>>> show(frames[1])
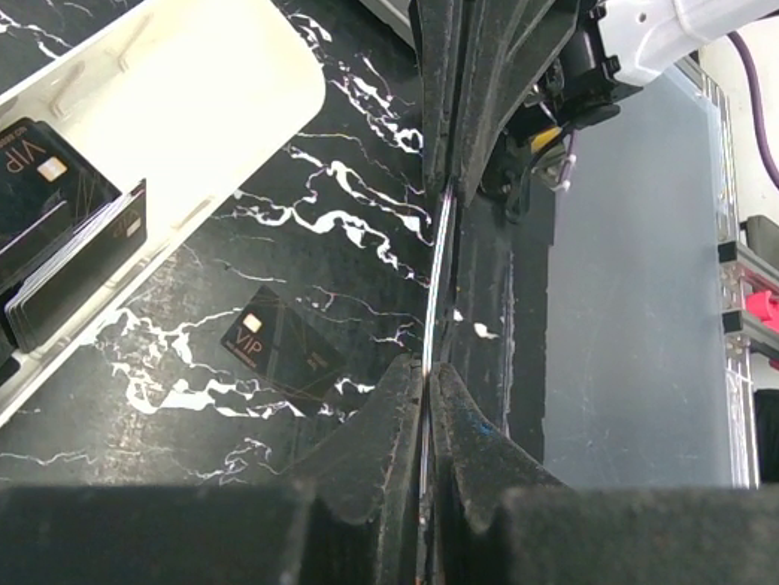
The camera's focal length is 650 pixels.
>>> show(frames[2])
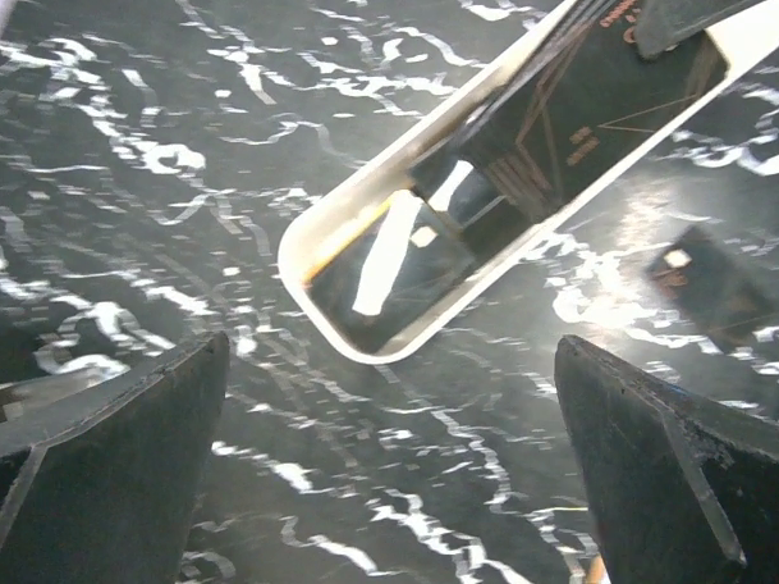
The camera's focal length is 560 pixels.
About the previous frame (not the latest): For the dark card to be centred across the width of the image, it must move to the right.
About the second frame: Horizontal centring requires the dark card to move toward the left.
